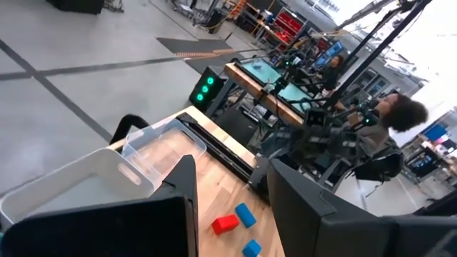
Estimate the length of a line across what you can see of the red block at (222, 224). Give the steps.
Physical size ≈ 6.6 cm
Endpoints: (212, 228), (237, 219)
Size in the image = √((237 − 212)² + (228 − 219)²) = 27 px
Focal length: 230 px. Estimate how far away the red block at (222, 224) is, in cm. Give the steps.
Depth = focal length × physical size / size in the image = 230 × 6.6 / 27 = 56.2 cm
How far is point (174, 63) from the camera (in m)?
3.408
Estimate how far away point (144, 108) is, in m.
2.254
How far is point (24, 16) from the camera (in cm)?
226.2
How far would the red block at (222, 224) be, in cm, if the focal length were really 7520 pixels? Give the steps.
Depth = focal length × physical size / size in the image = 7520 × 6.6 / 27 = 1838.2 cm
